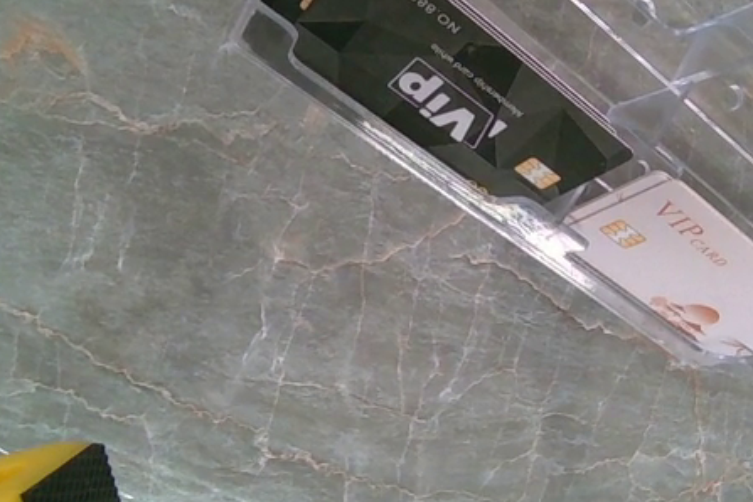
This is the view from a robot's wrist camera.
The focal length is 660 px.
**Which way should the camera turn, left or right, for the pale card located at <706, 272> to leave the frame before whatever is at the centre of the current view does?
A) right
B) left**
B)

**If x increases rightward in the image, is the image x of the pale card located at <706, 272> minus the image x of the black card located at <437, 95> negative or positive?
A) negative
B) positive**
B)

